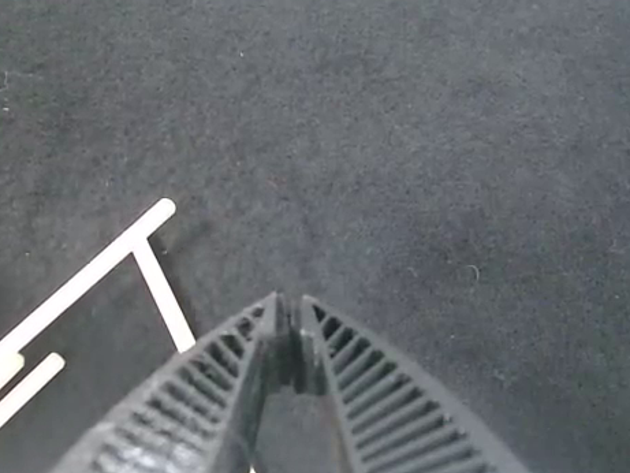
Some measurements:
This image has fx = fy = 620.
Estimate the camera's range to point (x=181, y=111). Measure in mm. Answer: 221 mm.
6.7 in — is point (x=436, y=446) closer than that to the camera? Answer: Yes.
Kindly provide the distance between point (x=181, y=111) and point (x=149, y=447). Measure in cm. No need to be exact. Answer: 15 cm.
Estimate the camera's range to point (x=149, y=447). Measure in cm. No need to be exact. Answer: 9 cm.
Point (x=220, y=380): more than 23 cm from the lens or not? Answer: No.
